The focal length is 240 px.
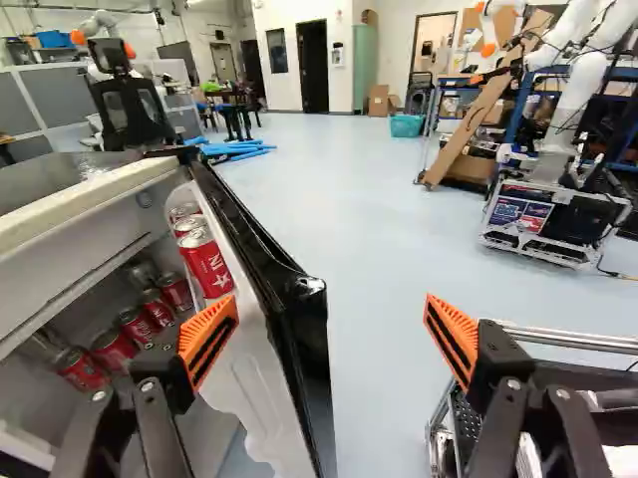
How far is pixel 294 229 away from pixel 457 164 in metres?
1.593

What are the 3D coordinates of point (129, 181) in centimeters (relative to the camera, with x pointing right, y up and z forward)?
(-30.7, 10.3, 36.1)

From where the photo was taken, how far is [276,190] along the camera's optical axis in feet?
7.589

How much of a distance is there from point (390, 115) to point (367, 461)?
641.2 centimetres

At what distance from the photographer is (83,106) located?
7.488 ft

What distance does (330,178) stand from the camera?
254.2 centimetres

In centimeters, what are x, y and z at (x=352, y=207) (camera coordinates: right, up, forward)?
(19.5, 34.1, 196.7)

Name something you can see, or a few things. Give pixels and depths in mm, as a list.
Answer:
- looser group (115, 350): 470 mm

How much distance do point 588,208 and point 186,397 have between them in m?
1.655

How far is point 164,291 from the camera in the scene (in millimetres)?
589

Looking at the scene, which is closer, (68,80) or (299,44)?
(68,80)

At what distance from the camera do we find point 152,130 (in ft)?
5.355

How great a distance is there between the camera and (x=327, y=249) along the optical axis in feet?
4.906

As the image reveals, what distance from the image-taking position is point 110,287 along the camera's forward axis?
0.557 meters

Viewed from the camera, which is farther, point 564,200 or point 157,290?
point 564,200

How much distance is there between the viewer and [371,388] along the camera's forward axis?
80.5 centimetres

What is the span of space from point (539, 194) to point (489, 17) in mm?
4161
